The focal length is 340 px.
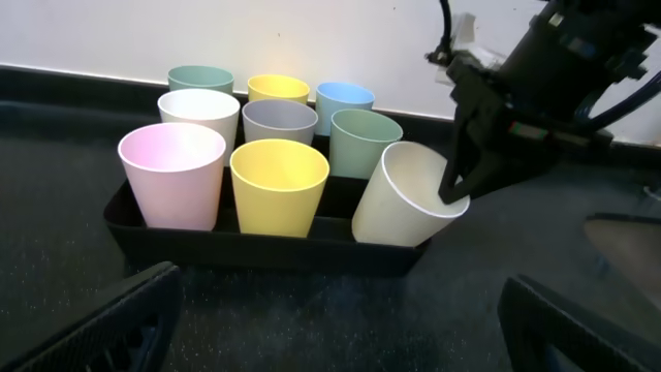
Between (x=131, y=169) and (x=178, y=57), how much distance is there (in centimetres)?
25.3

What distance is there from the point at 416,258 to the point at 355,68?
28.0cm

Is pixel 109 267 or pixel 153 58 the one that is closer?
pixel 109 267

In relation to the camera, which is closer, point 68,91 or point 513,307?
point 513,307

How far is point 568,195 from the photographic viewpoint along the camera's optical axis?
0.477m

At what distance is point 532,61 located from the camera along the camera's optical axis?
0.584 ft

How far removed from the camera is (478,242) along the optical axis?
356mm

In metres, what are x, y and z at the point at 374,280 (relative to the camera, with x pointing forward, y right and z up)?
(0.289, 0.044, -0.081)

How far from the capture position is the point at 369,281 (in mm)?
287

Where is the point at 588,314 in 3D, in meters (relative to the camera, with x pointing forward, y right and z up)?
(0.070, 0.056, -0.027)

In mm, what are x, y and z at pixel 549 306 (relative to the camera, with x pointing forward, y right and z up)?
(76, 52, -27)

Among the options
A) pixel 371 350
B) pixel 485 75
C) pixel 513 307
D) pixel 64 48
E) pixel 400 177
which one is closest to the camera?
pixel 513 307

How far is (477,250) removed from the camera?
13.54 inches

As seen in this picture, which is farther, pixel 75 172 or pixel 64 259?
pixel 75 172

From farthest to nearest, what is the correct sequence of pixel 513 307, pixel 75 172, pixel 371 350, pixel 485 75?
pixel 75 172 → pixel 371 350 → pixel 485 75 → pixel 513 307

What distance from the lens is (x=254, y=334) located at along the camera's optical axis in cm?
23.2

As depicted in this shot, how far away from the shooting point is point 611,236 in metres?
0.408

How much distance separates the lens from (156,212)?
255 mm

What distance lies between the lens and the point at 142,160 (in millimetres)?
260

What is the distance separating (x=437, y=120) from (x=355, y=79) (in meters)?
0.140

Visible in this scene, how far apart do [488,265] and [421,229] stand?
12.6 centimetres

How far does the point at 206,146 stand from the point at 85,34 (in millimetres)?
271

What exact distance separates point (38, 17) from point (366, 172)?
1.390 ft
